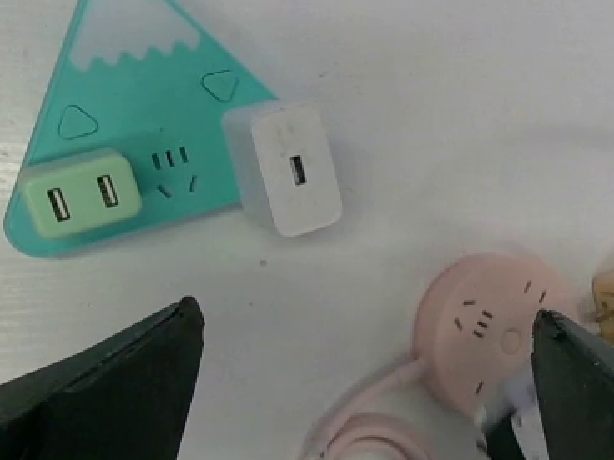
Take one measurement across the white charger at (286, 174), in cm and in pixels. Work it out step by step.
True span: about 5.6 cm
Edge pixels: (267, 103), (302, 234)
Span in pixels = sqrt((302 - 267)^2 + (234 - 103)^2) = 136 px
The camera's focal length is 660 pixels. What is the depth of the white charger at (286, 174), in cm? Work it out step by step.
Distance = focal length * true span / span in pixels = 660 * 5.6 / 136 = 27.2 cm
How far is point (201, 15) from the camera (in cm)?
34.0
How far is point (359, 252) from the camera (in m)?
0.377
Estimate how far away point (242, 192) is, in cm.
31.3
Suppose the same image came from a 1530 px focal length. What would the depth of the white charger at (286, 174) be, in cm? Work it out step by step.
Distance = focal length * true span / span in pixels = 1530 * 5.6 / 136 = 63.0 cm
